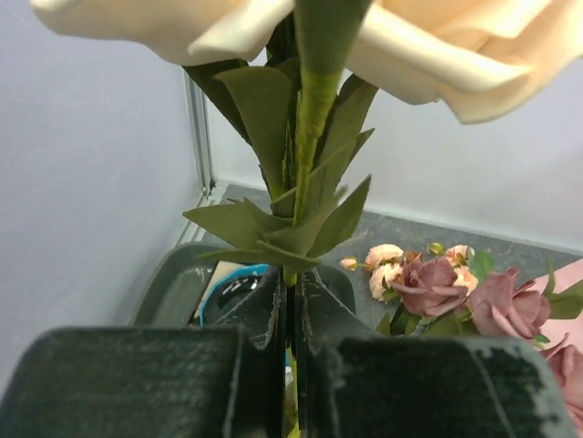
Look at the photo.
Q: Which has the larger distance to the camera, the spot at column 126, row 256 or the spot at column 35, row 252?
A: The spot at column 126, row 256.
Q: How far does the spot at column 12, row 237 lie from the point of view of this shot?
A: Roughly 0.374 m.
Q: In this picture, how far from the camera is the spot at column 319, row 206?
A: Roughly 0.103 m.
Q: Tell me how far into the scene the spot at column 186, row 120 sits, measured from the camera.
A: Roughly 0.737 m.
